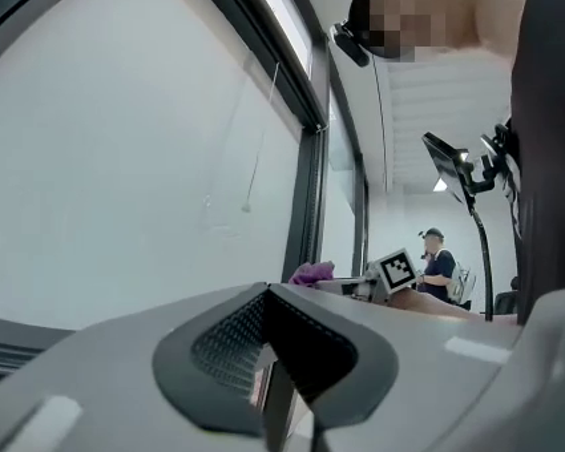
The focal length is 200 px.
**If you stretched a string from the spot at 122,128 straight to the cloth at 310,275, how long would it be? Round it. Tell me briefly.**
About 0.4 m.

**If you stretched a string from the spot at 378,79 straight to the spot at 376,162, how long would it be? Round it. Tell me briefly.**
About 1.1 m.

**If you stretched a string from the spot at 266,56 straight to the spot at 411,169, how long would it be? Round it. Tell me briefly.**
About 2.8 m.

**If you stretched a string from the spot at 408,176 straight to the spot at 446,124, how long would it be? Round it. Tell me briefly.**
About 1.0 m.

